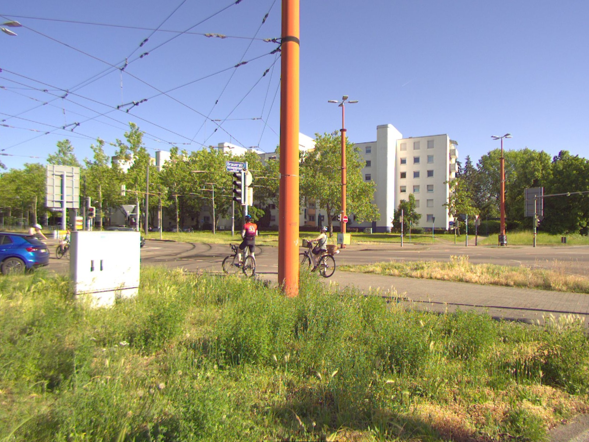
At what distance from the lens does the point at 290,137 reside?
7.71 meters

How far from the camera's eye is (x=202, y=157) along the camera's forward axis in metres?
55.1

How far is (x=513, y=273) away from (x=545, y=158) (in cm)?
7926

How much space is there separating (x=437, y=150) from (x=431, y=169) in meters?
3.67

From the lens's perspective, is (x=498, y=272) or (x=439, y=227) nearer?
(x=498, y=272)

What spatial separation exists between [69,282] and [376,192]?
67486mm

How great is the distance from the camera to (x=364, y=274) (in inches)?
466

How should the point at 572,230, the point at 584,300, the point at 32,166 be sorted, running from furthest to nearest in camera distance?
1. the point at 32,166
2. the point at 572,230
3. the point at 584,300

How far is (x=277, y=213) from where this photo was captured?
7.65m

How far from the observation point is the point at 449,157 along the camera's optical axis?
2944 inches

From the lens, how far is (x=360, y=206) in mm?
52887

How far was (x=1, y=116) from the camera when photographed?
19.5 metres

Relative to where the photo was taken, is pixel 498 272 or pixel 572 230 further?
pixel 572 230

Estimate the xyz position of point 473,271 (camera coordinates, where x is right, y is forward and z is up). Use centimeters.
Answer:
(561, 1110, -151)

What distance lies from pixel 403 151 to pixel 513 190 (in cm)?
2477

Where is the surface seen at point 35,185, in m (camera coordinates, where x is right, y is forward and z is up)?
(-45.58, 65.83, 5.98)

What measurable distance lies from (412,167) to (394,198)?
22.2 ft

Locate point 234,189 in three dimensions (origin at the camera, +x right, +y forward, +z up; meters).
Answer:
(-2.08, 12.73, 1.07)

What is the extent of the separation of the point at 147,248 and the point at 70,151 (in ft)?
135

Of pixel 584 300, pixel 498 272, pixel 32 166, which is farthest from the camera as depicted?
pixel 32 166

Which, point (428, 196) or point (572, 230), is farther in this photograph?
point (428, 196)

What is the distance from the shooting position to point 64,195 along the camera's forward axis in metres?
30.6

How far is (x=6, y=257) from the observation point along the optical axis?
41.4 feet
